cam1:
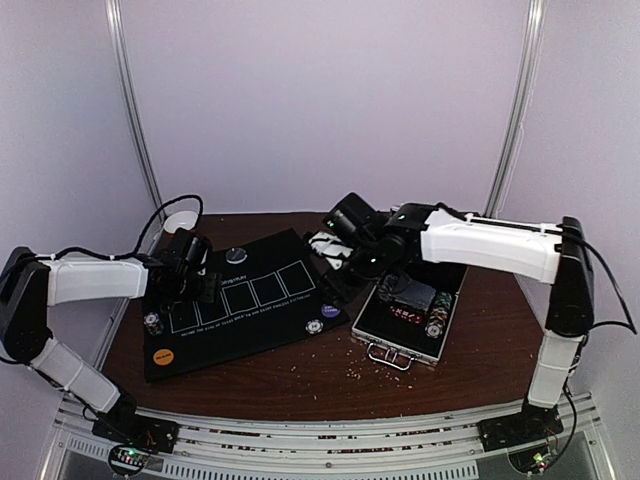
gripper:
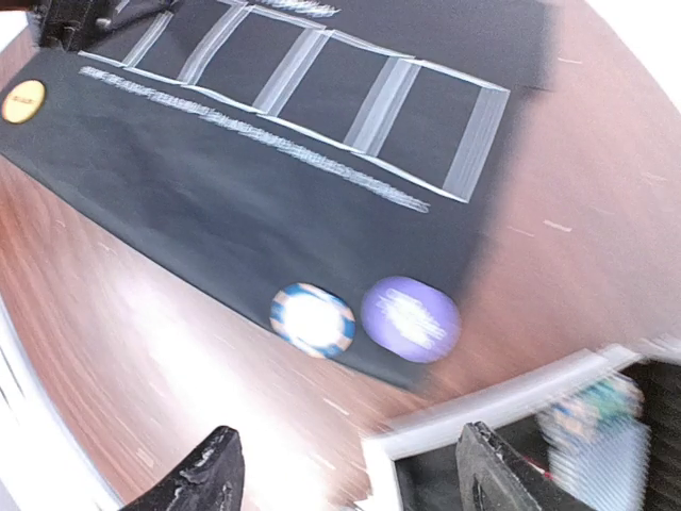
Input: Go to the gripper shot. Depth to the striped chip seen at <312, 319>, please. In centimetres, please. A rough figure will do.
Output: 23 centimetres from the camera.
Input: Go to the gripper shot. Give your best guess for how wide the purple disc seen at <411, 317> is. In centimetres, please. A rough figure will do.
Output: It measures about 5 centimetres.
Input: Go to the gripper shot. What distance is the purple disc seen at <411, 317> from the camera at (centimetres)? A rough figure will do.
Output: Close to 22 centimetres.
